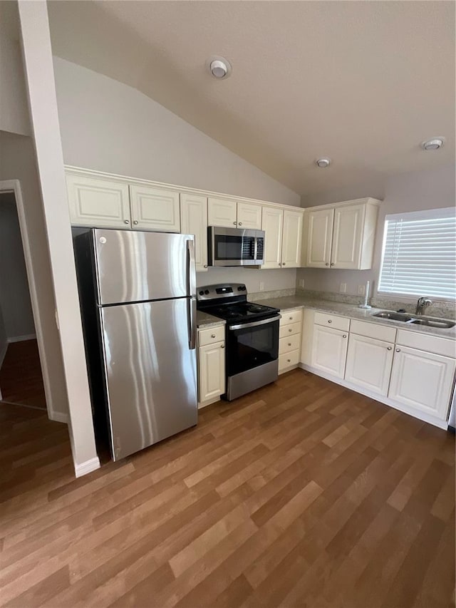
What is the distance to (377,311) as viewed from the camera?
9.88 feet

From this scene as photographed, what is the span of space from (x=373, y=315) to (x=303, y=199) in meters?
2.07

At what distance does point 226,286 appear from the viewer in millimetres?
3178

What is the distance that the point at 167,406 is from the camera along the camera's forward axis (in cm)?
212

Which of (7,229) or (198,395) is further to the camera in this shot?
(7,229)

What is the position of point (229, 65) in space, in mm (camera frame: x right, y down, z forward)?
(8, -1773, 1899)

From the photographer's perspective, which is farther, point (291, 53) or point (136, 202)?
point (136, 202)

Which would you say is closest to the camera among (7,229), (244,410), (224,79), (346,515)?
(346,515)

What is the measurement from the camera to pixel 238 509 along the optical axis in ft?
5.27

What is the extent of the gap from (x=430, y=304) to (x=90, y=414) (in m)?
3.40

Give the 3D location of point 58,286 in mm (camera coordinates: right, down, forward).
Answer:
(-1064, -112, 1607)

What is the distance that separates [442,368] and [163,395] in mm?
2445

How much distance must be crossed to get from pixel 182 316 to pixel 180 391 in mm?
663

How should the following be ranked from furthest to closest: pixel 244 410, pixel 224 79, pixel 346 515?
pixel 244 410, pixel 224 79, pixel 346 515

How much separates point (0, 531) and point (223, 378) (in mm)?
1811

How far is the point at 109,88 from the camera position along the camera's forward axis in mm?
2270

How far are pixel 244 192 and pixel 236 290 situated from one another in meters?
1.26

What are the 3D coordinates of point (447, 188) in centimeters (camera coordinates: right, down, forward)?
(222, -117, 259)

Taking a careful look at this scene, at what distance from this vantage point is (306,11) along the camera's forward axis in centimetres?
149

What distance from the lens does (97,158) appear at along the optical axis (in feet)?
7.54

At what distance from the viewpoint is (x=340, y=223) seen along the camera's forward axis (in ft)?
10.4

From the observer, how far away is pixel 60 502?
1655 mm

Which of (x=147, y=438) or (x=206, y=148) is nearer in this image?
(x=147, y=438)
